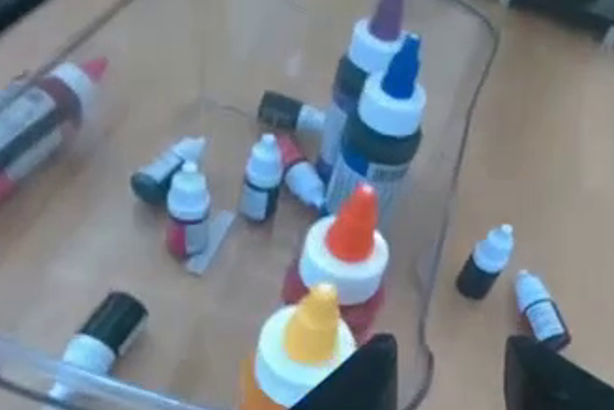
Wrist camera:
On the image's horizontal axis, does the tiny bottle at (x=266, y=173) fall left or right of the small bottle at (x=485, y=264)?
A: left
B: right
A
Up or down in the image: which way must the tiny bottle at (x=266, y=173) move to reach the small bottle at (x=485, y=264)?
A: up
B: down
B
